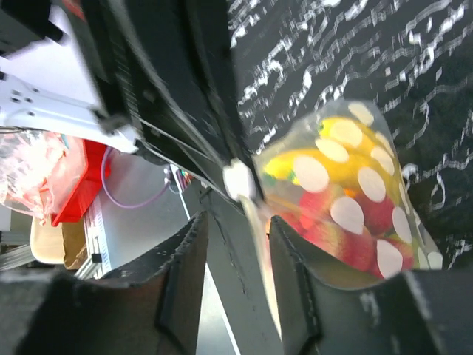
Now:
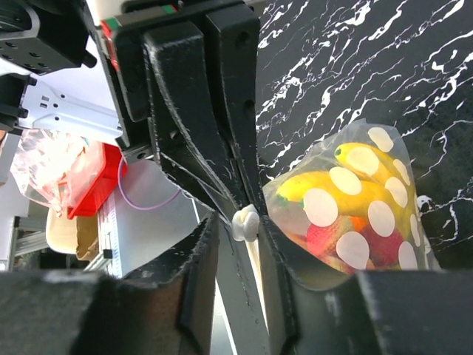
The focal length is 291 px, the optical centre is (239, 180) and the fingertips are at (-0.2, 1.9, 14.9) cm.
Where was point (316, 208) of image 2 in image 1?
[307, 175]
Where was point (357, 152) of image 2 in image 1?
[340, 126]
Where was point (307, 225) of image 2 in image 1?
[300, 191]
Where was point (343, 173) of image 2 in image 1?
[329, 143]
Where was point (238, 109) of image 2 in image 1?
[217, 59]
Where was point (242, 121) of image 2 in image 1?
[221, 72]
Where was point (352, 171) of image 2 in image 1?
[337, 142]
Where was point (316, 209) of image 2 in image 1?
[307, 175]
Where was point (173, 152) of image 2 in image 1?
[151, 117]
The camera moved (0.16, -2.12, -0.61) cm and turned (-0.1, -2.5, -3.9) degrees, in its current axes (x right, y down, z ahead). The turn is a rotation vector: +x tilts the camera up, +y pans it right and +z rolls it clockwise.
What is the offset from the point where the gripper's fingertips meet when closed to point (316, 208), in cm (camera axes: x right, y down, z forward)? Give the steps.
Match in image 1: (307, 175)
Lens distortion: small
With the camera's turn undone = (307, 175) rotated by (0.1, 2.5, 3.9) degrees = (321, 180)
Parallax in y = 180 − 208 = -28 px
Pixels from centre = 180 − 180 = 0 px
Depth = (focal length × move down − pixels from centre × move ahead) / parallax = (291 × (-2.12) − 0 × (-0.61)) / (-28) = (-616.92 − 0) / (-28) = -616.92 / (-28) = 22.0 cm
Right of the camera = (x − centre x) × depth / focal length = (316 − 239) × 22.0 / 291 = 5.8 cm
Down from the camera = (y − centre y) × depth / focal length = (208 − 180) × 22.0 / 291 = 2.1 cm
From the fingertips = (right, down, depth) − fingertips = (5.8, 2.1, 22.0) − (-0.2, 1.9, 14.9) = (6.0, 0.2, 7.1) cm
Between the fingers? no
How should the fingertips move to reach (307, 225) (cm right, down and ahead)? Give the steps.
Match in image 1: (300, 191)
Lens distortion: small
With the camera's turn undone = (300, 191) rotated by (0.1, 2.5, 3.9) degrees = (312, 195)
Parallax in y = 195 − 225 = -30 px
Pixels from centre = 195 − 180 = 15 px
Depth = (focal length × move down − pixels from centre × move ahead) / parallax = (291 × (-2.12) − 15 × (-0.61)) / (-30) = (-616.92 − (-9.15)) / (-30) = -607.77 / (-30) = 20.3 cm
Right of the camera = (x − centre x) × depth / focal length = (307 − 239) × 20.3 / 291 = 4.7 cm
Down from the camera = (y − centre y) × depth / focal length = (225 − 180) × 20.3 / 291 = 3.1 cm
From the fingertips = (right, down, depth) − fingertips = (4.7, 3.1, 20.3) − (-0.2, 1.9, 14.9) = (4.9, 1.2, 5.4) cm
Between the fingers? no
